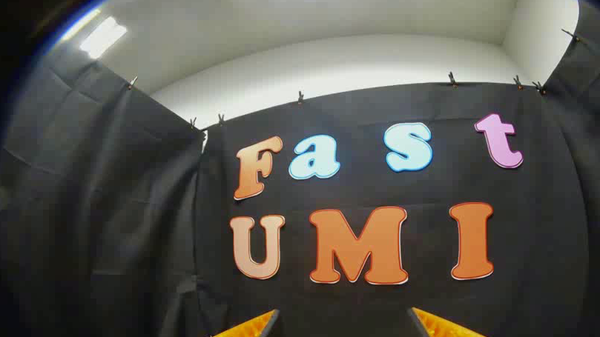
pixel (x=229, y=184) distance from lens: 1.21 m
camera depth of pixel (x=394, y=75): 1.43 m
pixel (x=170, y=204) rearward offset from pixel (x=522, y=193): 0.62 m
camera-to-pixel (x=303, y=185) distance: 0.98 m
farther target (pixel (x=308, y=121), pixel (x=464, y=261)): pixel (x=308, y=121)
